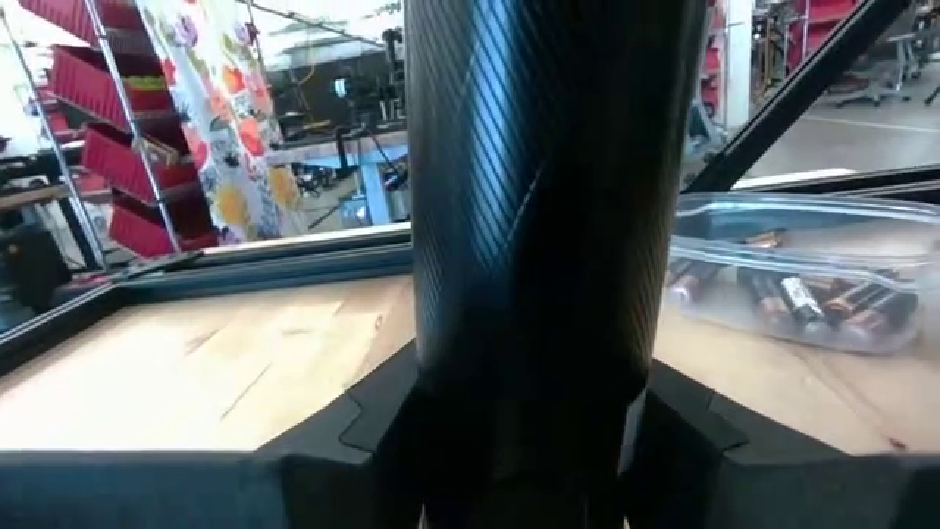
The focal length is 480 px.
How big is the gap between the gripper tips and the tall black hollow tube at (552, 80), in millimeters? 68 millimeters
